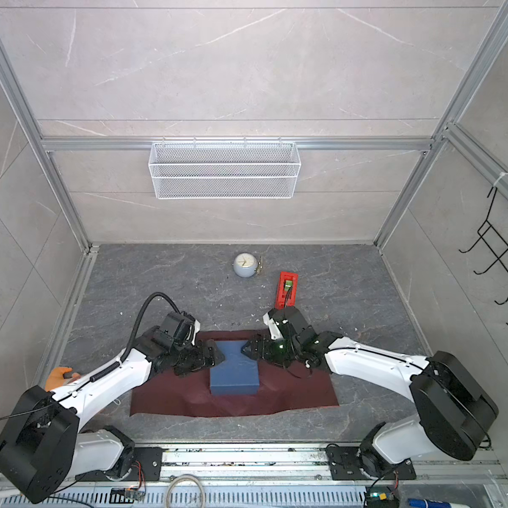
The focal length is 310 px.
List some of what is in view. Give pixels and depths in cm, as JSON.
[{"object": "dark red wrapping paper", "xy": [252, 336], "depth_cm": 79.9}, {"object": "small round white clock", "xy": [245, 264], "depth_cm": 111.0}, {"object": "white wire mesh basket", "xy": [172, 175], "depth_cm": 95.2}, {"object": "aluminium front rail", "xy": [227, 476], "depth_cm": 74.2}, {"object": "coiled grey cable", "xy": [173, 479], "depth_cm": 72.6}]
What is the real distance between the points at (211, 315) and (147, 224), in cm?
44.3
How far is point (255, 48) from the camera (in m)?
0.755
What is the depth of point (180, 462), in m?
0.764
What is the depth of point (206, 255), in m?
1.193
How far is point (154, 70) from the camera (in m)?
0.788
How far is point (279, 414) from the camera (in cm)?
82.3
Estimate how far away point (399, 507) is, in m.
0.705
